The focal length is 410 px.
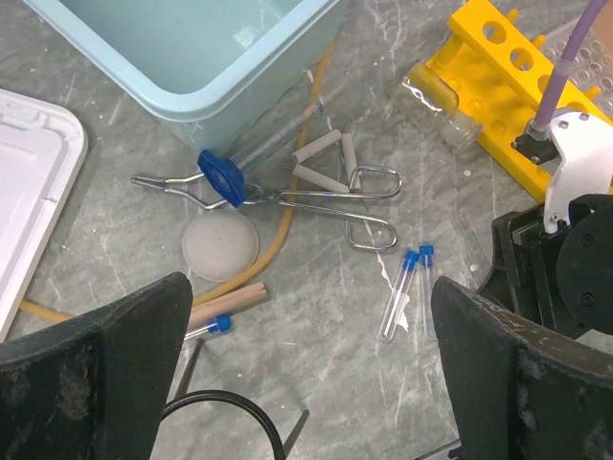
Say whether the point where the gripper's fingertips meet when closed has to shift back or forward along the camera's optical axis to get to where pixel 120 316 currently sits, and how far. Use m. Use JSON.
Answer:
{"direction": "back", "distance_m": 0.048}

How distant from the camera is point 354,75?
416 millimetres

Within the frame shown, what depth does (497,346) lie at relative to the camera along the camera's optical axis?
0.09 m

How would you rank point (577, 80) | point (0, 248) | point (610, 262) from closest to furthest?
point (610, 262) < point (0, 248) < point (577, 80)

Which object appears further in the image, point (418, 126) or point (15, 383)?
point (418, 126)

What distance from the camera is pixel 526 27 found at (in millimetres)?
452

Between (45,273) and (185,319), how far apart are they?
10.46 inches

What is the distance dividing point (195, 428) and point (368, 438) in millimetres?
142

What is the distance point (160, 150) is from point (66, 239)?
0.11 meters

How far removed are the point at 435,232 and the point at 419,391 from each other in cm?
14.5

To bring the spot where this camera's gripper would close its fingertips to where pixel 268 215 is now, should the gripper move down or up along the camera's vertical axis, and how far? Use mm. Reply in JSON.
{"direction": "up", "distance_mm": 32}

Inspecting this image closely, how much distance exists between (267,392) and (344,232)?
6.03 inches

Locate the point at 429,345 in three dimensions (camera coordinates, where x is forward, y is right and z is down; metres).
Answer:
(0.366, 0.111, 0.104)

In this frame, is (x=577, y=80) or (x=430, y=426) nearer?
(x=430, y=426)

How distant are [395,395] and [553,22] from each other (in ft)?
1.46

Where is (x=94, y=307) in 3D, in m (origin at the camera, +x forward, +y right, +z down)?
(0.346, -0.174, 0.063)

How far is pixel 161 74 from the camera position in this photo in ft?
1.28

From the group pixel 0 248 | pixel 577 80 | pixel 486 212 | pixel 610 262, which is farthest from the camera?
pixel 577 80

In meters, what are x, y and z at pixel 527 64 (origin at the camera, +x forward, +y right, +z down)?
(0.343, 0.189, -0.142)

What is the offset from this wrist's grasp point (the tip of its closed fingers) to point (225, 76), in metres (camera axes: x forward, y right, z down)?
(0.092, -0.048, -0.107)

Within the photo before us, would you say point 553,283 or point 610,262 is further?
point 553,283

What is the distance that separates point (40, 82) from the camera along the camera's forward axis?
382 millimetres

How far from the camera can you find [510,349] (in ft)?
0.27

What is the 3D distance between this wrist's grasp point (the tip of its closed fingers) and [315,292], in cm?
22.0

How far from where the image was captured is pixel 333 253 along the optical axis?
1.230 ft

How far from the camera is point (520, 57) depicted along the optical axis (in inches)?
13.50

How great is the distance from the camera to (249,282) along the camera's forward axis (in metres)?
0.36
